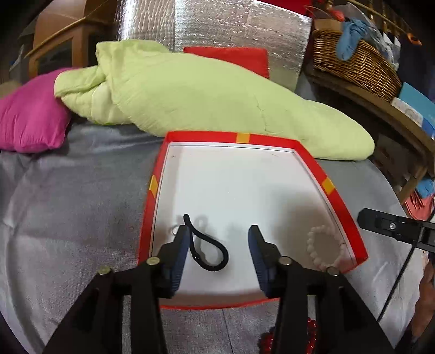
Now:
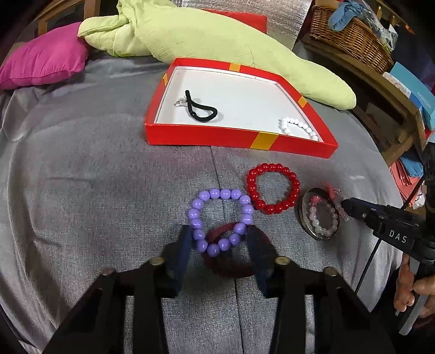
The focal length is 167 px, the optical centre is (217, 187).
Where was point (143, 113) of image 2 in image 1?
[132, 248]
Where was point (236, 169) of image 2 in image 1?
[251, 335]
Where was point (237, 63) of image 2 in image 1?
[245, 131]
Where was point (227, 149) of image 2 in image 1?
[242, 309]
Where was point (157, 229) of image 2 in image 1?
out of view
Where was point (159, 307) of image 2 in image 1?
on the gripper
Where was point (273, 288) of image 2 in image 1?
on the gripper
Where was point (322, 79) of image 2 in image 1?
[341, 134]
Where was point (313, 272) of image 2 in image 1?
on the gripper
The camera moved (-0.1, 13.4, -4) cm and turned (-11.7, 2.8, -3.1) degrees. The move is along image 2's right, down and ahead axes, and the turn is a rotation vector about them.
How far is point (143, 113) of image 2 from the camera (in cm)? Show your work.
Match in image 1: (132, 248)
Lens distortion: too large to triangulate
Depth ≈ 20.5 cm
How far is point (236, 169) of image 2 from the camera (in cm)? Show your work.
Match in image 1: (251, 335)
Lens distortion: too large to triangulate
Depth ≈ 17.4 cm
